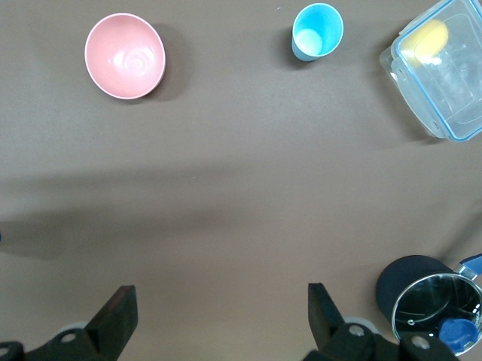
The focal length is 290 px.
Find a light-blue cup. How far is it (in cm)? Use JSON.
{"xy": [318, 22], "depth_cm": 48.5}
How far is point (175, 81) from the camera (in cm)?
53.4
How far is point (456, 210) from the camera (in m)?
0.565
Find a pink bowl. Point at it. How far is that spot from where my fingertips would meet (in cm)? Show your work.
Where the fingertips would meet: pixel (223, 287), depth: about 16.4 cm
Pink bowl: pixel (124, 48), depth: about 51.2 cm
Forward = object depth - fingertip depth = 51.2 - 16.4 = 34.8 cm
Right of the fingertips: about -19.8 cm
Down from the fingertips: about -29.6 cm
Straight-line distance = sqrt(forward^2 + right^2 + down^2) = sqrt(34.8^2 + (-19.8)^2 + (-29.6)^2) = 49.8 cm
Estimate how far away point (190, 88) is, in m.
0.535
